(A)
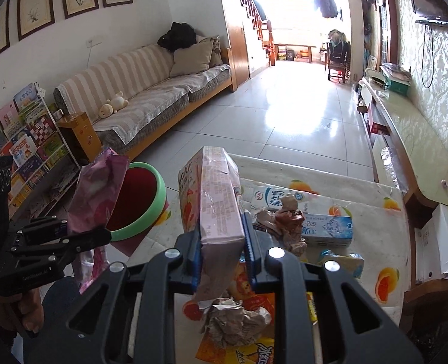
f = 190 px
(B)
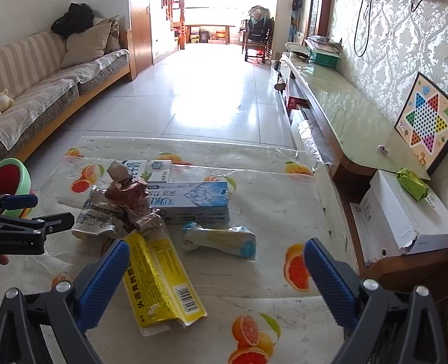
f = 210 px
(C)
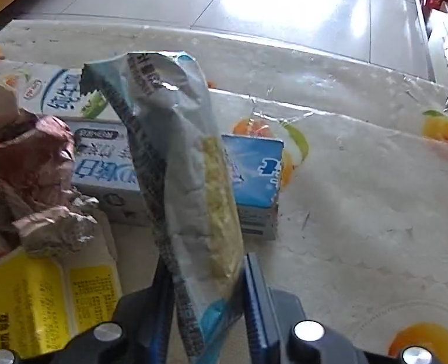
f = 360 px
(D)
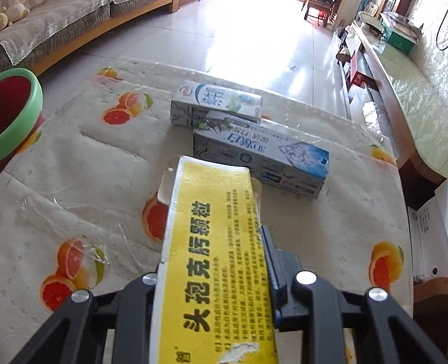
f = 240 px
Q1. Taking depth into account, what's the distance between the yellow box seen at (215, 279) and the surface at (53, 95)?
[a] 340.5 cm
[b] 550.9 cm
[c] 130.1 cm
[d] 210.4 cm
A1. c

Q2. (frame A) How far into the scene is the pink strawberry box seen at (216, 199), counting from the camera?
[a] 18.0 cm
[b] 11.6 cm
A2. b

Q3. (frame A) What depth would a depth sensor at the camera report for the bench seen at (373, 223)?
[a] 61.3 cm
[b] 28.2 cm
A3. b

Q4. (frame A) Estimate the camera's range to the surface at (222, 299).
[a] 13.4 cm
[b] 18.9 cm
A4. b

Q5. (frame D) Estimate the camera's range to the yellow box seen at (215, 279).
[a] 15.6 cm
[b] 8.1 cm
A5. b

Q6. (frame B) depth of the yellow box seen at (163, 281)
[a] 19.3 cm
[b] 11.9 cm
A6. a

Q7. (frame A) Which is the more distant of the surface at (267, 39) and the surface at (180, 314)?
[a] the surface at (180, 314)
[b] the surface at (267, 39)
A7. b

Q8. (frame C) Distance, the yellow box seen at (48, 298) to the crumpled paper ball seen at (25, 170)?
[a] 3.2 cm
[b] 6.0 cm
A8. b

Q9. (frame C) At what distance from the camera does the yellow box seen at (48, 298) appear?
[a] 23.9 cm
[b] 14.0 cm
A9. b

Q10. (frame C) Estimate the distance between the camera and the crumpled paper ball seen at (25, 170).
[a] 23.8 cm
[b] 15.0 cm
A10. b

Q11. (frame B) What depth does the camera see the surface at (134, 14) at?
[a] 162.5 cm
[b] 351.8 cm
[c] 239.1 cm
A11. a

